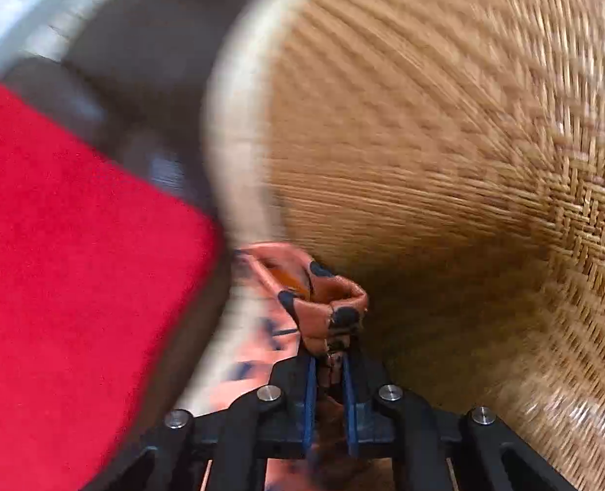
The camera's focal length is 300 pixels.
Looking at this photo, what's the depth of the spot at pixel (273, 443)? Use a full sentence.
Measured from the camera, the spot at pixel (273, 443) is 6.2cm away.

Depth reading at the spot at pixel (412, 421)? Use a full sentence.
Measured from the camera, the spot at pixel (412, 421) is 5.9cm away.

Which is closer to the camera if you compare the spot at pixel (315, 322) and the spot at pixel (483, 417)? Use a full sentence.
Between the spot at pixel (315, 322) and the spot at pixel (483, 417), the one closer to the camera is the spot at pixel (483, 417).

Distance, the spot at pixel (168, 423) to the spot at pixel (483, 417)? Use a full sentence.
A straight line from the spot at pixel (168, 423) to the spot at pixel (483, 417) would be 8.1cm long.

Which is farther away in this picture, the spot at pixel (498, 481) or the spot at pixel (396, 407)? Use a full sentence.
In this photo, of the spot at pixel (498, 481) and the spot at pixel (396, 407), the more distant one is the spot at pixel (396, 407).

